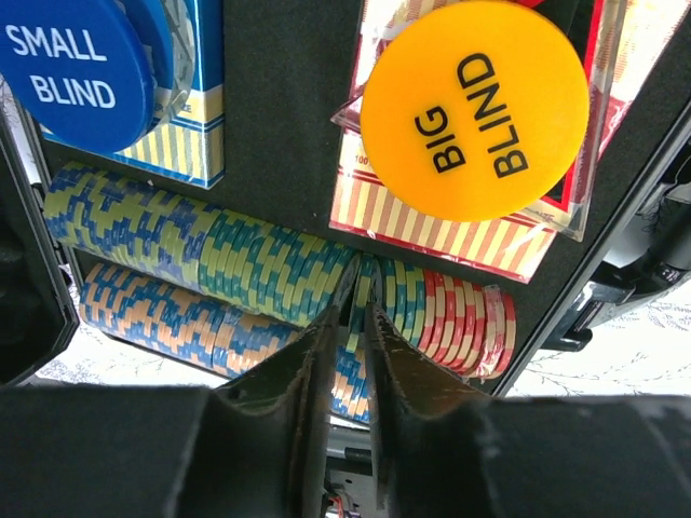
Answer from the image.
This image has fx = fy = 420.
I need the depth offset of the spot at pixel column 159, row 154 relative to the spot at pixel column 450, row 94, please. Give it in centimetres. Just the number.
4.7
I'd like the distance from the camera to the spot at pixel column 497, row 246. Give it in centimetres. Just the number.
12.5
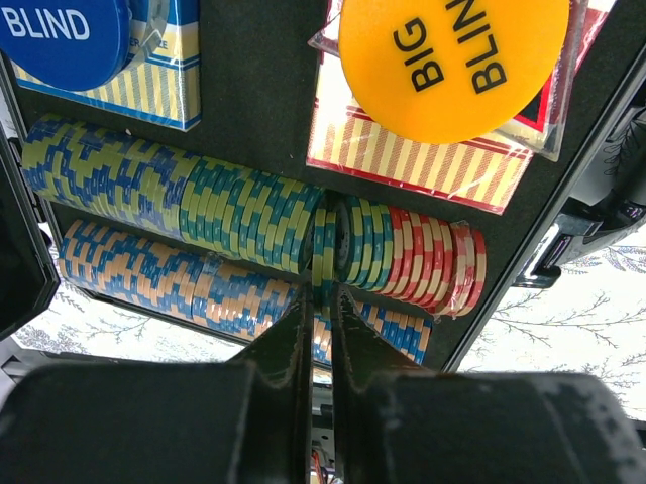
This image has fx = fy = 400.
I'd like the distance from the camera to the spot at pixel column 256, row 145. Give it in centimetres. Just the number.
13.9
